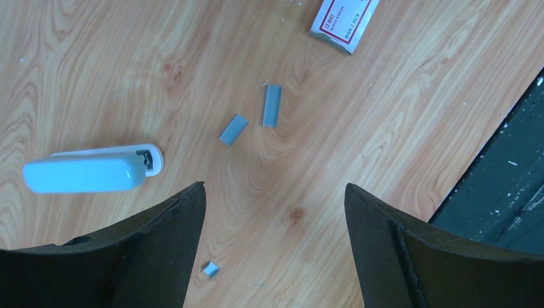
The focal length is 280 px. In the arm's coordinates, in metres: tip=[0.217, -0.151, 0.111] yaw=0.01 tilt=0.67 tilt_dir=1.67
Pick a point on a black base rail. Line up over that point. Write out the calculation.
Black base rail: at (507, 186)
Where the gripper would land: (282, 149)
Gap right in the image ≈ 0.207 m
Gap up in the image ≈ -0.030 m
Image right, in the arm's axes = (cos(yaw), sin(yaw)) = (cos(0.01), sin(0.01)) = (1.000, 0.010)
Image up, in the arm's axes = (-sin(yaw), cos(yaw)) = (-0.010, 1.000)
Move = gap right × image right + gap up × image up = 0.207 × (1.000, 0.010) + (-0.030) × (-0.010, 1.000) = (0.207, -0.028) m
New position = tip + move = (0.217, -0.151) + (0.207, -0.028) = (0.424, -0.179) m
Length of the move = √(0.207² + (-0.028)²) = 0.209 m
Already lined up (within 0.02 m)? 0.209 ≥ 0.02, so no
